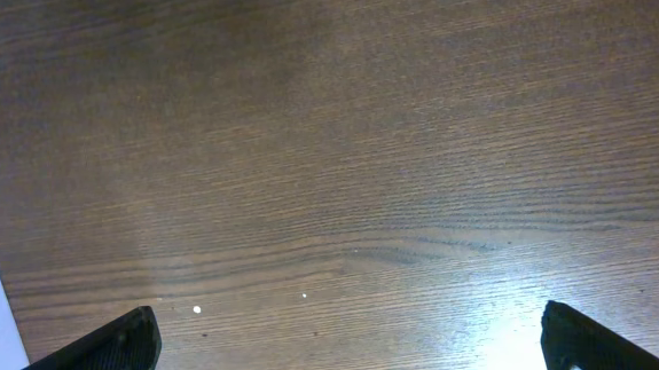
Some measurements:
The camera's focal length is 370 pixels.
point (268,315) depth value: 24.8 cm
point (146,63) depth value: 23.8 cm
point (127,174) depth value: 24.7 cm
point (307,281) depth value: 24.3 cm
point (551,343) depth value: 8.8 cm
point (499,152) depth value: 22.4 cm
